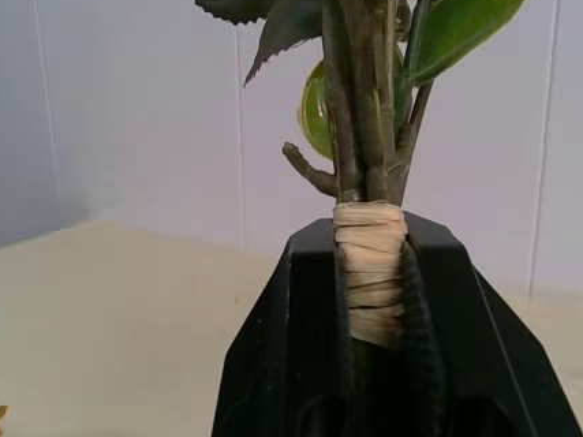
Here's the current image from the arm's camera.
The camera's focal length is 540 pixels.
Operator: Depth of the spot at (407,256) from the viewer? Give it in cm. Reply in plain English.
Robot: Approximately 7.8 cm.
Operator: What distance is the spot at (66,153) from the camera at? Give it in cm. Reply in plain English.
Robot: I'd estimate 88.8 cm.
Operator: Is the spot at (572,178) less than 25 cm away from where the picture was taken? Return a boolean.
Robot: false
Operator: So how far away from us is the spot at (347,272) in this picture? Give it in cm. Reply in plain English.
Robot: 8.2 cm, roughly.
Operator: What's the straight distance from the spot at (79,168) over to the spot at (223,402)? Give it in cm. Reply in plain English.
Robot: roughly 89.1 cm
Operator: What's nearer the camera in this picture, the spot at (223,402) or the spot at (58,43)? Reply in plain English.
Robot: It looks like the spot at (223,402) is nearer.
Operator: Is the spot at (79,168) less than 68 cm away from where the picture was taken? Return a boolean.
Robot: false
